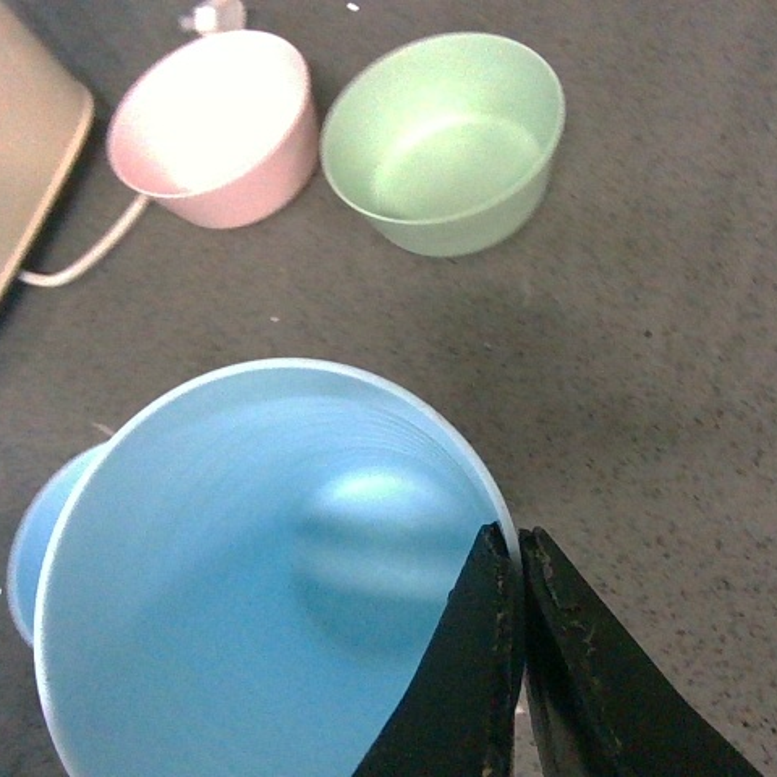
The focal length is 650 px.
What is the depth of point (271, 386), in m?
0.117
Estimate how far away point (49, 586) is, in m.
0.107
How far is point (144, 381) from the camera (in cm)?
34.8
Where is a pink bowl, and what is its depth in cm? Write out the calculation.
Pixel: (214, 130)
Opposite edges: (107, 151), (314, 114)
Size in the image = √((314 - 107)² + (151 - 114)²) = 210 px
True size ≈ 11.8 cm
Distance from the camera = focal length × true size / size in the image = 650 × 11.8 / 210 = 36.5 cm
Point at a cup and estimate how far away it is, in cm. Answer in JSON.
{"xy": [441, 138], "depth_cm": 35.8}
